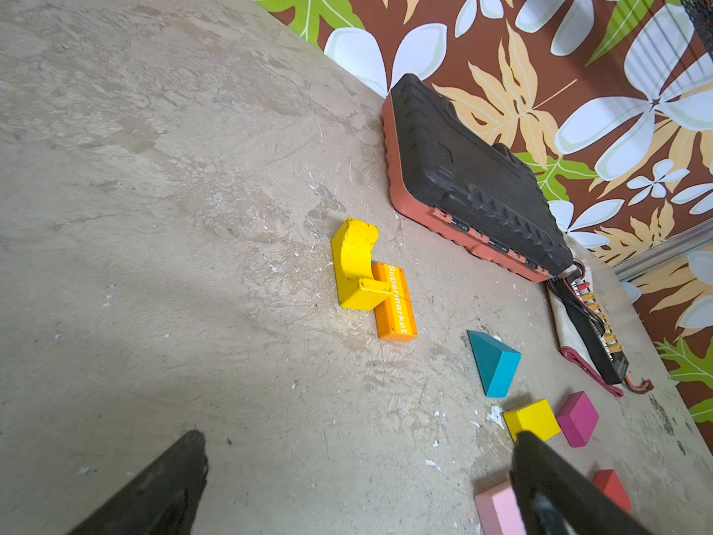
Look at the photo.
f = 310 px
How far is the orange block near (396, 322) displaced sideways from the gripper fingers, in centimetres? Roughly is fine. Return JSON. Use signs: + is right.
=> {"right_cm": 3}
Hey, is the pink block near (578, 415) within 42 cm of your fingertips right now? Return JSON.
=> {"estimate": true}
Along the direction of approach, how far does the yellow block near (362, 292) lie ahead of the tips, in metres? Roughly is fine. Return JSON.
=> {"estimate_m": 0.12}
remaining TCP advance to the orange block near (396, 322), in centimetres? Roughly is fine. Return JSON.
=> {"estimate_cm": 13}
